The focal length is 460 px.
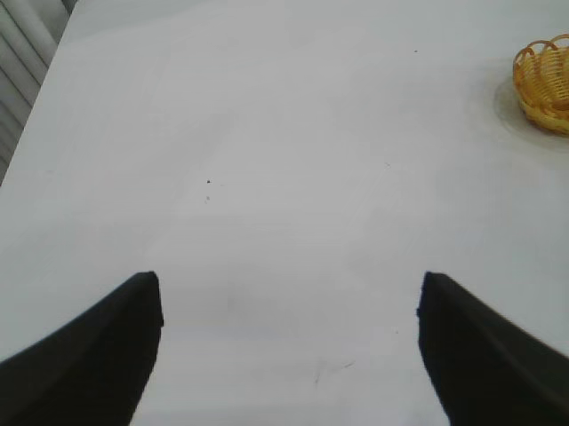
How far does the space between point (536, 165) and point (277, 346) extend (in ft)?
0.938

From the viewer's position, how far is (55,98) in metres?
0.557

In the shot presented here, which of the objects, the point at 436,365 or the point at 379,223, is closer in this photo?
the point at 436,365

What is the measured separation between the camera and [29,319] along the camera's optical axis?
1.267 feet

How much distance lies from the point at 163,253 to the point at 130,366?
0.317 m

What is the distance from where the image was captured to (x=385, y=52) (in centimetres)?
53.7

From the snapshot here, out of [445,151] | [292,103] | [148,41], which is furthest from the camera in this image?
[148,41]

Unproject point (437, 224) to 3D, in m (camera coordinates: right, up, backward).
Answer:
(0.128, -0.020, -0.398)

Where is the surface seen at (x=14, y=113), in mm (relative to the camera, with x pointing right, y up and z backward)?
(-442, 142, -738)

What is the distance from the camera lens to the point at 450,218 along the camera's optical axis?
0.400 meters

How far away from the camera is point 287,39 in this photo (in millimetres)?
576

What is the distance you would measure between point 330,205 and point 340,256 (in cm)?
5.3

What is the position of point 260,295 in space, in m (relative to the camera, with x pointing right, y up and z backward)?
(-0.025, -0.078, -0.376)

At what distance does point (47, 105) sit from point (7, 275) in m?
0.232

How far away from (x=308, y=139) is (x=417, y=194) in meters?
0.123

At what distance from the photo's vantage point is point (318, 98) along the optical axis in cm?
50.3

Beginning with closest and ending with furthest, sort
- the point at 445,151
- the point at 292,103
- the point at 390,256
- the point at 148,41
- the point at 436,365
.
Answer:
1. the point at 436,365
2. the point at 390,256
3. the point at 445,151
4. the point at 292,103
5. the point at 148,41

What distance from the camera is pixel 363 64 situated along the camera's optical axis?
0.529 m

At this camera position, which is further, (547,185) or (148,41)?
(148,41)

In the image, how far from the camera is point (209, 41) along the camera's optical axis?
59.4 centimetres

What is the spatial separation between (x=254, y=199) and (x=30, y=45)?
0.517m

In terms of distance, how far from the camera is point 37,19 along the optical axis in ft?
2.260

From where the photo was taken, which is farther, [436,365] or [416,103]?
[416,103]
